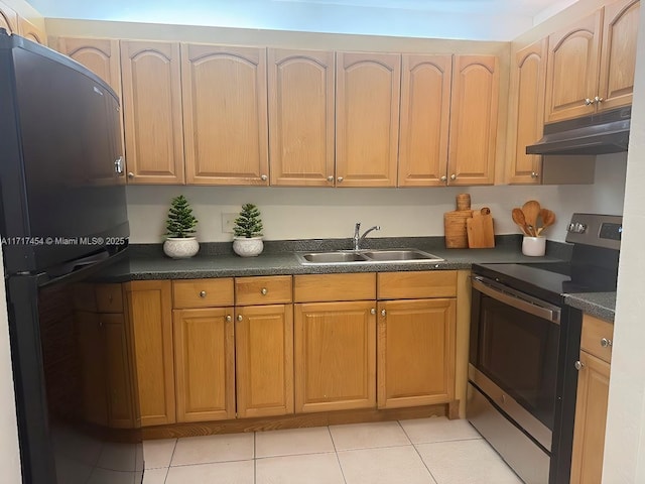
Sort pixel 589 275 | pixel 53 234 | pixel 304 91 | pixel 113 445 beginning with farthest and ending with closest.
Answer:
1. pixel 304 91
2. pixel 589 275
3. pixel 113 445
4. pixel 53 234

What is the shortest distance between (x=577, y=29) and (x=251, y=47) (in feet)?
5.26

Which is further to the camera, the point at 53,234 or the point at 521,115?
the point at 521,115

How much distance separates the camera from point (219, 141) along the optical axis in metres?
2.27

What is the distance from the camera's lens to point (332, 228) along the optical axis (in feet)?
8.85

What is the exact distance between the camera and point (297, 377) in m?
2.22

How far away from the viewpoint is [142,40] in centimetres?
216

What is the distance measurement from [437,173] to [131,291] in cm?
178

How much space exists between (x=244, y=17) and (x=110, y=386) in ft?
7.08

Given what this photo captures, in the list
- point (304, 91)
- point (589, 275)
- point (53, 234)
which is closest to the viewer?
point (53, 234)

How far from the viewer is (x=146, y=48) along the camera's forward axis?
84.6 inches

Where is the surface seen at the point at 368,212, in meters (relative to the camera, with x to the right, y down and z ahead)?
(0.30, -0.19, 2.73)

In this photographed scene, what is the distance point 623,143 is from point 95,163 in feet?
6.37

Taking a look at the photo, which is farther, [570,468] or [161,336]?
[161,336]

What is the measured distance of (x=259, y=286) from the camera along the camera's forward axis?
2127mm

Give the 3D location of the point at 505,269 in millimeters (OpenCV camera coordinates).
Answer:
(904, 137, 2072)

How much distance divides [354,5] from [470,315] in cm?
199

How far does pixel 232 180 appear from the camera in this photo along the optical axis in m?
2.30

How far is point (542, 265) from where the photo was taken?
7.33 ft

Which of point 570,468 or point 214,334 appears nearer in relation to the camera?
point 570,468

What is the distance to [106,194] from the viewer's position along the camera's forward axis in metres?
1.32

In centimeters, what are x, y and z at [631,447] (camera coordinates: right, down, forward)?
(62, 41, 84)

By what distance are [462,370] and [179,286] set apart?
5.25ft
